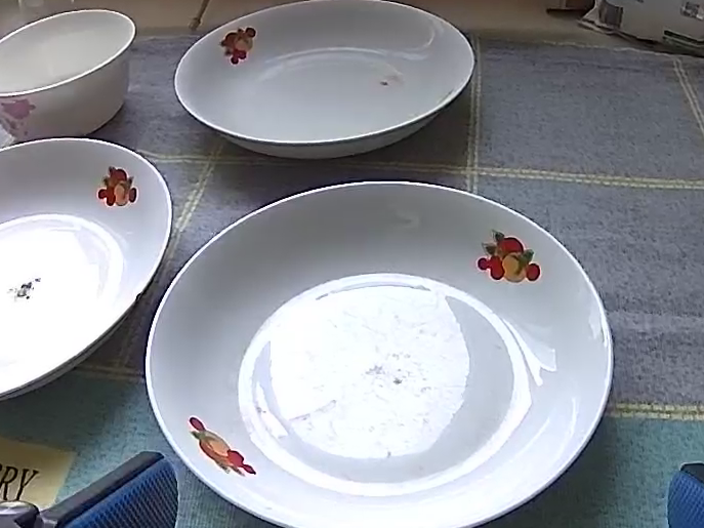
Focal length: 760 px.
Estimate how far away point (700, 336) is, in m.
0.332
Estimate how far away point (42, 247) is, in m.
0.359
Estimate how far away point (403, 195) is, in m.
0.352
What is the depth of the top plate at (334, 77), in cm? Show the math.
True size: about 17.6 cm
Opposite edges: (177, 97), (472, 60)
Size in the image = sqrt((472 - 177)^2 + (97 - 60)^2) = 297 px
Depth = focal length * true size / size in the image = 760 * 17.6 / 297 = 45.0 cm
